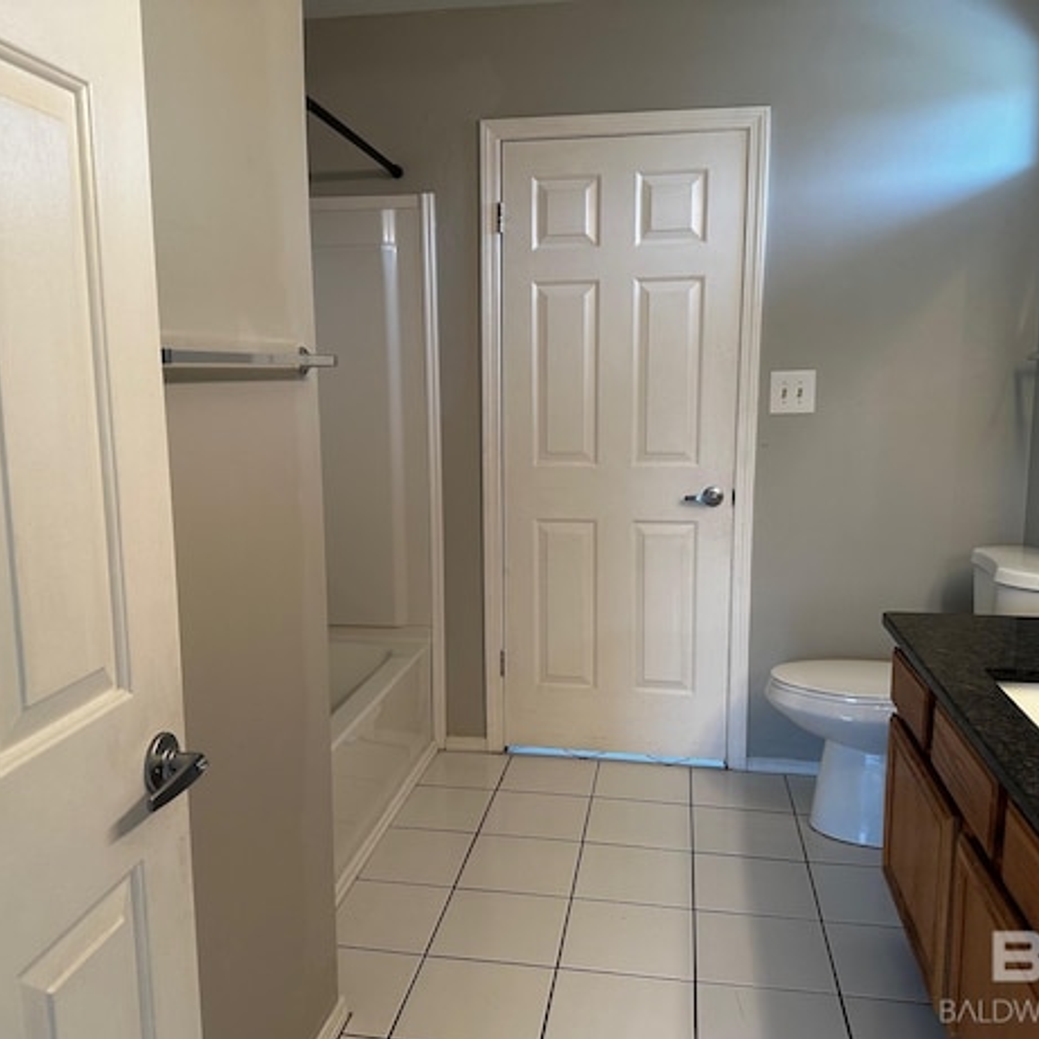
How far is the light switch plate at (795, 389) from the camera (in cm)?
300.8
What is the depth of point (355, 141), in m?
2.94
